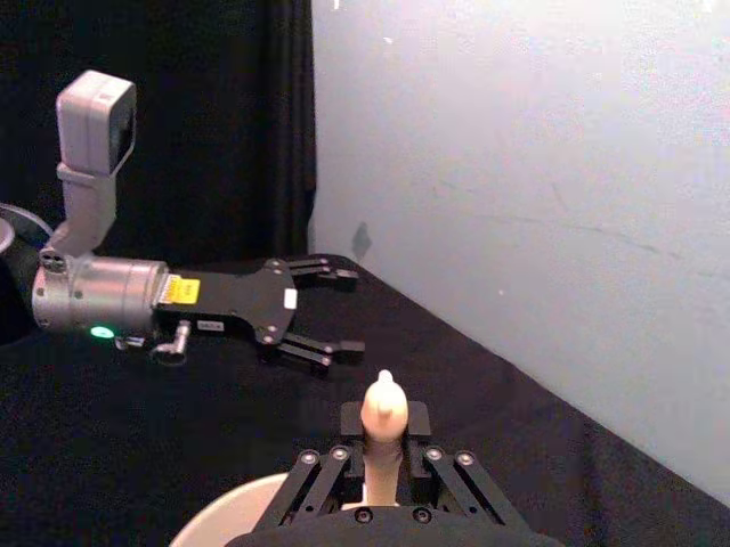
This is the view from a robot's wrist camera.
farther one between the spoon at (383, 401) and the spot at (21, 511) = the spot at (21, 511)
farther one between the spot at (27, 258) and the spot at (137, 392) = the spot at (137, 392)
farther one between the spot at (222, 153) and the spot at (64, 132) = the spot at (222, 153)
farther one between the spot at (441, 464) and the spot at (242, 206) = the spot at (242, 206)
